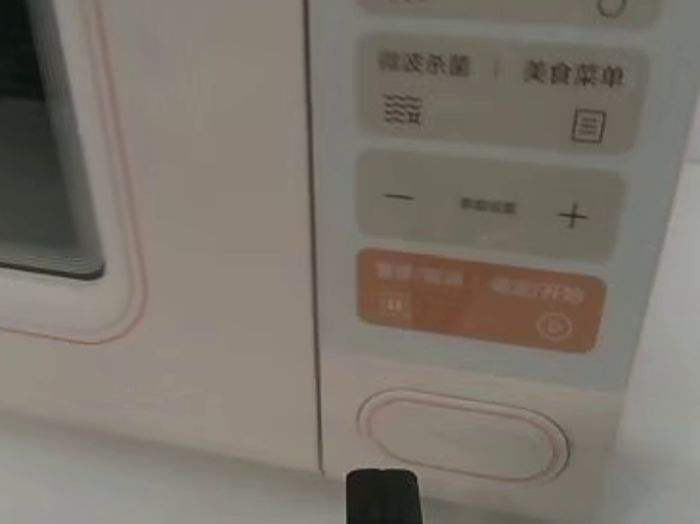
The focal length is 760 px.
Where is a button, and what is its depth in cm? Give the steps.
Pixel: (465, 436)
Edges: (360, 420), (566, 454)
Span in pixels = sqrt((566 - 360)^2 + (454 - 420)^2) = 209 px
Actual span ≈ 5.7 cm
Distance = focal length * actual span / span in pixels = 760 * 5.7 / 209 = 20.7 cm
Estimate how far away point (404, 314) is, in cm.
19.1
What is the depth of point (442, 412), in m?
0.205
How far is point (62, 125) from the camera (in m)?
0.195
